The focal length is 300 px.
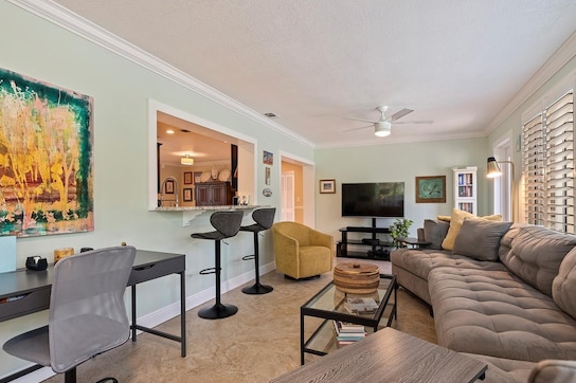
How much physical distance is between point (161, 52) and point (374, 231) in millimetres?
4782

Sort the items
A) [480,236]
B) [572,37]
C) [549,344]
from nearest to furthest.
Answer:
1. [549,344]
2. [572,37]
3. [480,236]

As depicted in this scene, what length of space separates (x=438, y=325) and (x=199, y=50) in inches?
109

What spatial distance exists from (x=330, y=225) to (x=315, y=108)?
328cm

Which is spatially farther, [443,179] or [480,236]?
[443,179]

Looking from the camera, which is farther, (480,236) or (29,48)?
(480,236)

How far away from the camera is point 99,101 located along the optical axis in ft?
7.74

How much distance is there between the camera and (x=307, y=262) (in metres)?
4.21

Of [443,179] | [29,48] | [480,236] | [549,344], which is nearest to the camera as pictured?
[549,344]

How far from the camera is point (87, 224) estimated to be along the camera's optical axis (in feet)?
7.29

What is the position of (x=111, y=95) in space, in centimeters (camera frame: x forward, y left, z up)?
(246, 144, 78)

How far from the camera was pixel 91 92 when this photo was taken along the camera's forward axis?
2313mm

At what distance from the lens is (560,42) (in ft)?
8.11

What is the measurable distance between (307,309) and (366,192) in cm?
455

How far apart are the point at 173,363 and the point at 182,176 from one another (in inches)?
326

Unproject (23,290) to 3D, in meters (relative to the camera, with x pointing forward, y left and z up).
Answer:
(1.40, 1.25, -0.47)

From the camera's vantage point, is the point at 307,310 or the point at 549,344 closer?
the point at 549,344

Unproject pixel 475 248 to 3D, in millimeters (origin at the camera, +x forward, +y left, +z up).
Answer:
(3118, -1994, -603)

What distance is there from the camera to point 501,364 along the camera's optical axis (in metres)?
1.26

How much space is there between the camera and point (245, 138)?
4.20 m

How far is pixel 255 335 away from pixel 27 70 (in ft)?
8.34

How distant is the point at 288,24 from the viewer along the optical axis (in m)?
2.21

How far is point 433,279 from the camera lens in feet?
8.38
